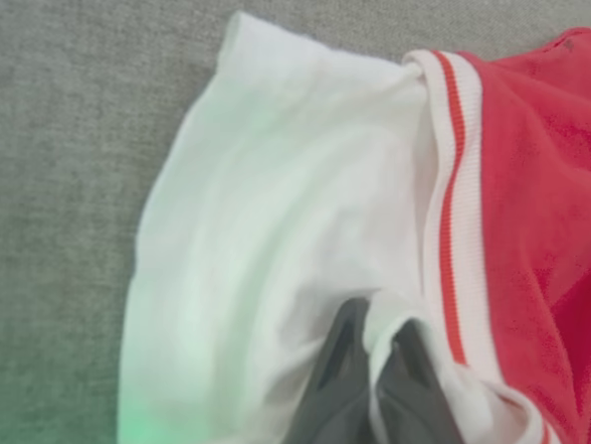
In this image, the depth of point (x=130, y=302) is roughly 9.0 cm.
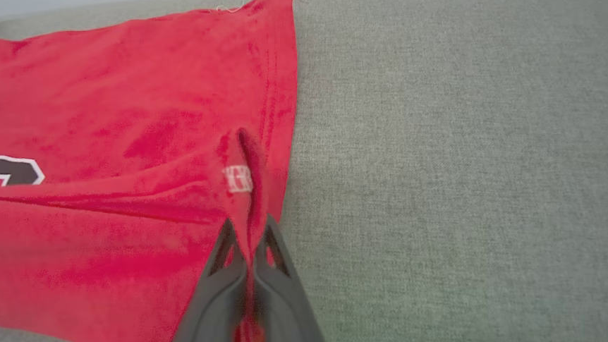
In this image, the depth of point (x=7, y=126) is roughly 19.5 cm.
